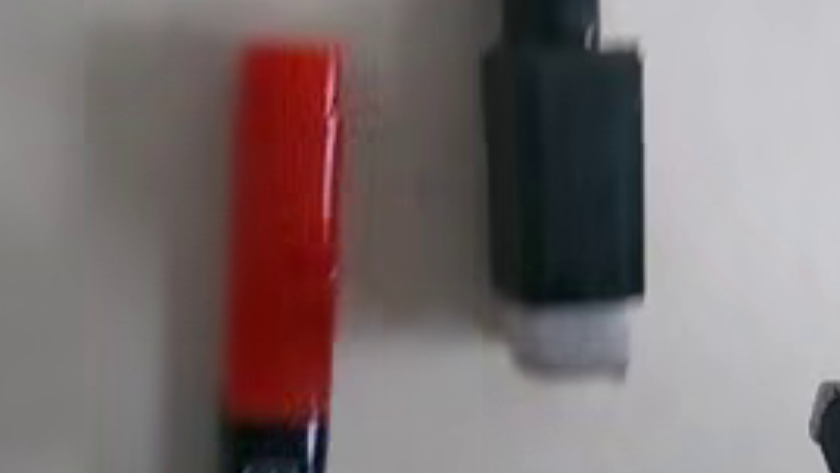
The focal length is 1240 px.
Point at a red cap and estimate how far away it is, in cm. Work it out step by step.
Location: (287, 113)
Edge pixels: (276, 420), (294, 41)
Size in pixels = √((294 − 276)² + (420 − 41)²) = 379 px
True size ≈ 3.5 cm
Depth = focal length × true size / size in pixels = 1240 × 3.5 / 379 = 11.5 cm
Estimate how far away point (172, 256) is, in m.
0.112
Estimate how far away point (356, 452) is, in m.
0.118
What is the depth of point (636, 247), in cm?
11.2
